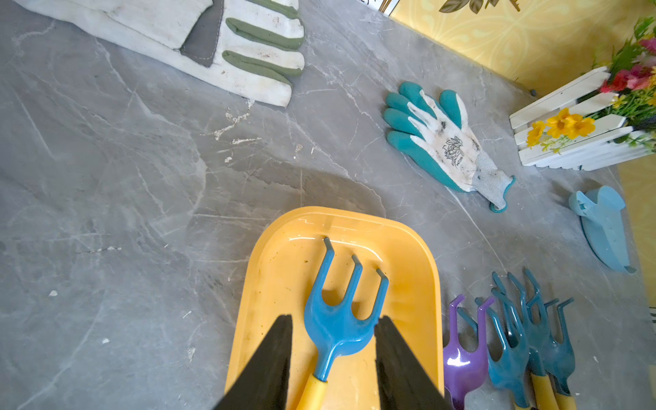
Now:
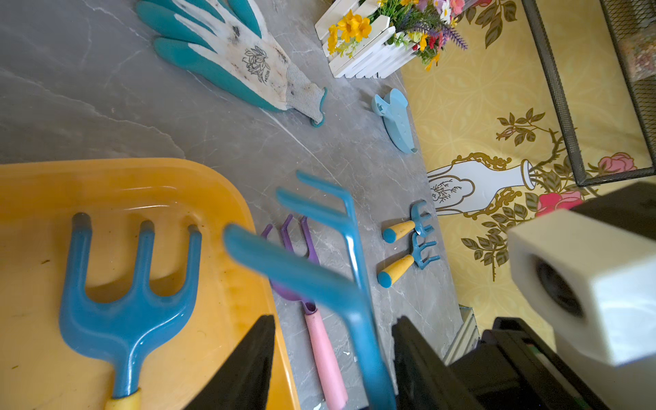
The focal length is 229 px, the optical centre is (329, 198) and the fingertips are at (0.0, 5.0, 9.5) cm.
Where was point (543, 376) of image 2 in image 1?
out of view
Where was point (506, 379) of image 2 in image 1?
out of view
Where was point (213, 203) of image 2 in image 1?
[402, 259]
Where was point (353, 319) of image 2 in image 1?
out of view
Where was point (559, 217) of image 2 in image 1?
out of view
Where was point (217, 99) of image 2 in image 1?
[416, 175]
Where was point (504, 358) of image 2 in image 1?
out of view
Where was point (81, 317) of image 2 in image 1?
[315, 306]
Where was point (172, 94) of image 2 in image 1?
[388, 168]
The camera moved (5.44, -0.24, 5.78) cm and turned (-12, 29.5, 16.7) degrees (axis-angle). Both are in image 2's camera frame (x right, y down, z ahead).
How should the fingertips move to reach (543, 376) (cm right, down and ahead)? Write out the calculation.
In image 1: out of view, so can't triangulate
Depth ≈ 10.0 cm
Right of the camera ≈ 9.3 cm
Down from the camera ≈ 7.3 cm
Offset = (right, down, depth) − fingertips = (9.3, 7.3, 10.0) − (0.0, 5.0, 9.5) = (9.3, 2.3, 0.5) cm
Would the fingertips close on that exact spot? no
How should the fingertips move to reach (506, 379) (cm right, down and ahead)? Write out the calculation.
In image 1: out of view, so can't triangulate
Depth ≈ 10.2 cm
Right of the camera ≈ 7.9 cm
Down from the camera ≈ 7.5 cm
Offset = (right, down, depth) − fingertips = (7.9, 7.5, 10.2) − (0.0, 5.0, 9.5) = (7.9, 2.5, 0.7) cm
Would the fingertips close on that exact spot? no
